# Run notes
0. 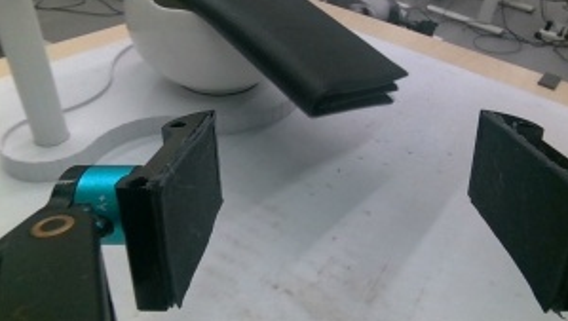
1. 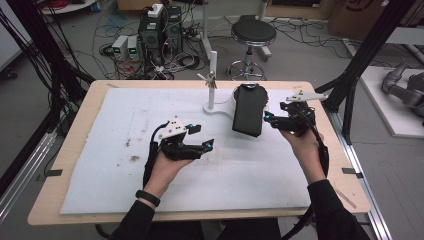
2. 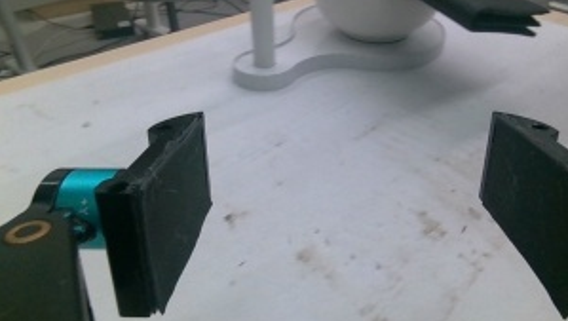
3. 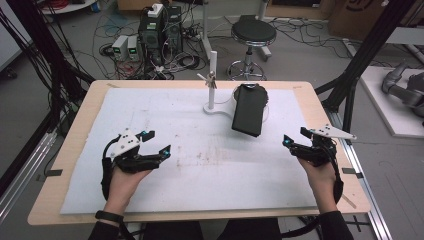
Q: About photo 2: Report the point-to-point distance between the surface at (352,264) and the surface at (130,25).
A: From the surface at (352,264) to the surface at (130,25) it is 214.8 centimeters.
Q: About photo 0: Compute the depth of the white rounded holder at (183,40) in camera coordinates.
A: Looking through the camera, the white rounded holder at (183,40) is about 27.9 centimeters away.
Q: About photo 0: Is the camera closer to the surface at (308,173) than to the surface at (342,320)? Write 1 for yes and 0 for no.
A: 0
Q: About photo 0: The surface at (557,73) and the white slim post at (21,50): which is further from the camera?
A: Of the pair the surface at (557,73) and the white slim post at (21,50), the one farther out is the surface at (557,73).
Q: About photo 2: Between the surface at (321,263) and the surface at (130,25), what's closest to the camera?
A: Comparing the surface at (321,263) with the surface at (130,25), the nearer to the camera is the surface at (321,263).
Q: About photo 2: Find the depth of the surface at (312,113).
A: Along the camera's viewing axis, the surface at (312,113) is 33.0 centimeters out.
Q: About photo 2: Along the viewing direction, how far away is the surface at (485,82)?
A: The surface at (485,82) is at a depth of 36.7 centimeters.
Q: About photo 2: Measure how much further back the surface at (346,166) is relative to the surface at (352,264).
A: How much farther the surface at (346,166) is than the surface at (352,264) from the camera: 6.2 centimeters.
